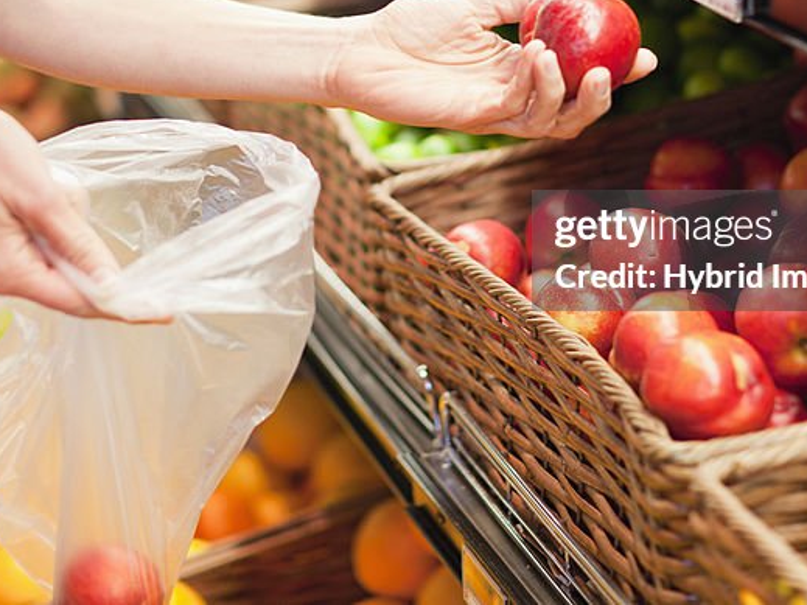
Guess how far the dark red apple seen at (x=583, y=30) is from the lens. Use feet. 4.7
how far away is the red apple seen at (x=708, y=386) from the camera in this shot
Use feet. 4.4
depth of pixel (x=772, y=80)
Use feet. 5.5
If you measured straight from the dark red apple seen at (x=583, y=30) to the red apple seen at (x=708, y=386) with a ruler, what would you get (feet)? 0.8
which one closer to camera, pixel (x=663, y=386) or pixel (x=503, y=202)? pixel (x=663, y=386)
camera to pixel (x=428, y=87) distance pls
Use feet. 4.9
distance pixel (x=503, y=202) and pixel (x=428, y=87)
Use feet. 0.6
